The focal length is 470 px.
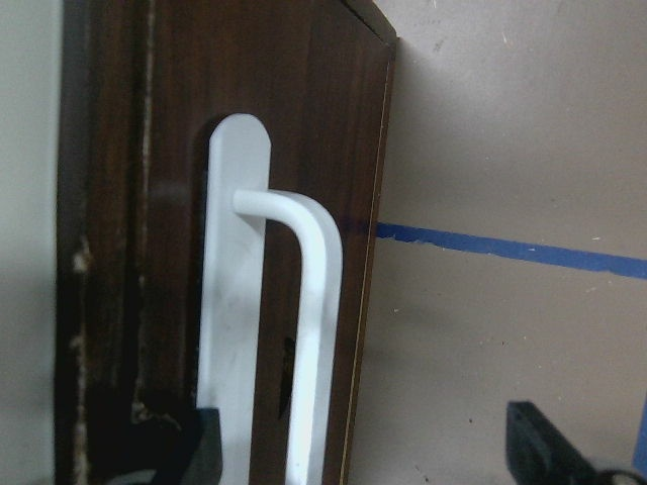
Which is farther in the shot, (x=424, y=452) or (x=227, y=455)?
(x=424, y=452)

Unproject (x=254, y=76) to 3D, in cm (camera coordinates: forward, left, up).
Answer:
(14.0, 2.1, 5.0)

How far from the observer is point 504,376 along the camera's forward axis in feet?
0.873

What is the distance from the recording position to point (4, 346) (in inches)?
3.60

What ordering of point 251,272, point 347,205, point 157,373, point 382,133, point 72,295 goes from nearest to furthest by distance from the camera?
point 72,295 → point 157,373 → point 251,272 → point 347,205 → point 382,133

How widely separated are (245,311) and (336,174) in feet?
0.308

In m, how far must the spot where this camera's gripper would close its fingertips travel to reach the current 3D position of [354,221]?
0.114

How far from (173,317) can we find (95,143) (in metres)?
0.048

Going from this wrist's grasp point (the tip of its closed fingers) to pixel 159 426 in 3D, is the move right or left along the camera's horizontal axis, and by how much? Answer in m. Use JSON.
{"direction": "left", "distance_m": 0.056}

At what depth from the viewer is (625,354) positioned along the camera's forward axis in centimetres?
24.0

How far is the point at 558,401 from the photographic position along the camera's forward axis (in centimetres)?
25.5

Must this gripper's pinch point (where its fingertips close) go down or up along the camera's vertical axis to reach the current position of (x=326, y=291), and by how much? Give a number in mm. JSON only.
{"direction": "up", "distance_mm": 45}

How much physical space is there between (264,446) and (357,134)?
14.7cm

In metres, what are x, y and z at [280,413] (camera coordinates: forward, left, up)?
(0.183, 0.017, -0.066)

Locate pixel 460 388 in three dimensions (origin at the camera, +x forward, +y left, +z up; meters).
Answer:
(0.277, -0.080, -0.085)

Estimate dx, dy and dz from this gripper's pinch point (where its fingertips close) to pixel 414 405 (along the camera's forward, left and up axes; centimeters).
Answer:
(12.9, -4.3, -4.2)

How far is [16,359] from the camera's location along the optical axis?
3.70 inches

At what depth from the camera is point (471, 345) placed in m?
0.272

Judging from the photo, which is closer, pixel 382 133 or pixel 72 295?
pixel 72 295

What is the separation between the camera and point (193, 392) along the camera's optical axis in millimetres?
134

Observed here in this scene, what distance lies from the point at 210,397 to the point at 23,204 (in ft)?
0.239

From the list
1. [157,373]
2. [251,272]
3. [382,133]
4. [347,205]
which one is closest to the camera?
[157,373]

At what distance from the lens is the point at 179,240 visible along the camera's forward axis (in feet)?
0.395

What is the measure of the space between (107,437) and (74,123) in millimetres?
71

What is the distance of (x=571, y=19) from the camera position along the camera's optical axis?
23.7cm

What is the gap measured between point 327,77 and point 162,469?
5.81 inches

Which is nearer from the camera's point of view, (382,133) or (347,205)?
(347,205)
